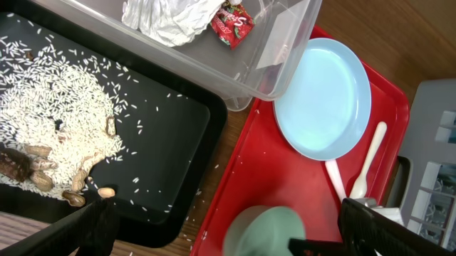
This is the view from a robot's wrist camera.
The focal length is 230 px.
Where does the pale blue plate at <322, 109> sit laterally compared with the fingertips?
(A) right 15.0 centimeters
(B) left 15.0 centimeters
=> A
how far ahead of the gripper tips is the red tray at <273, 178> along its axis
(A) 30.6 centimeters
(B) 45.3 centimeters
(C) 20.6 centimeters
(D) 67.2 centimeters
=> C
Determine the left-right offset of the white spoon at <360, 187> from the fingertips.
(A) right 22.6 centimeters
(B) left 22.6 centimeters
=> A
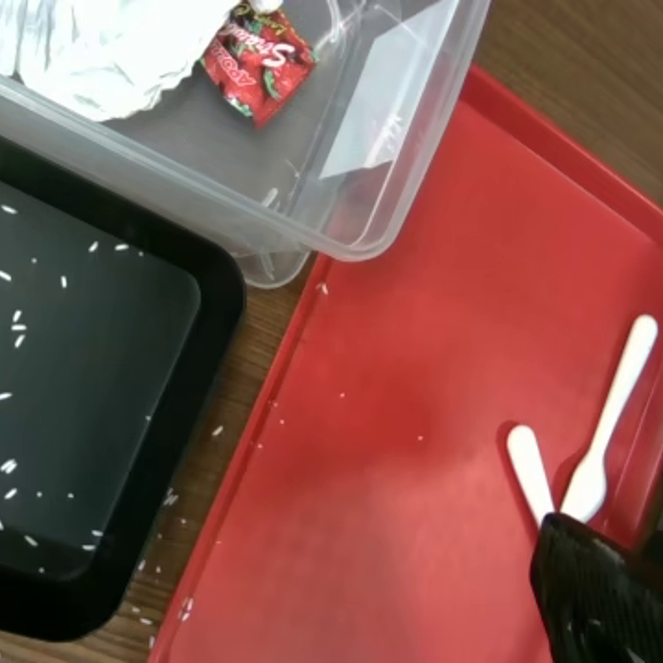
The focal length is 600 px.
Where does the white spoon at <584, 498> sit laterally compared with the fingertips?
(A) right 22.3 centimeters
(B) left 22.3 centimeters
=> A
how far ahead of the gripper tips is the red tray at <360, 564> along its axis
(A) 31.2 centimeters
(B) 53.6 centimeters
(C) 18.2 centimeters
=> C
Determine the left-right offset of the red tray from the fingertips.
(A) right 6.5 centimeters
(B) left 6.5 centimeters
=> A
